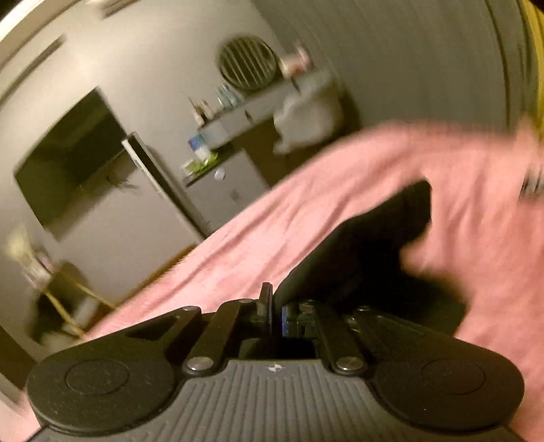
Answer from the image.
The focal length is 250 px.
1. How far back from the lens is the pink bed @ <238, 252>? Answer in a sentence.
The depth of the pink bed @ <238, 252> is 1.5 feet.
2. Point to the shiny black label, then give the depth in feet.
There isn't a shiny black label in this view.
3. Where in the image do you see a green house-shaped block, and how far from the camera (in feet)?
I don't see the green house-shaped block anywhere in the frame.
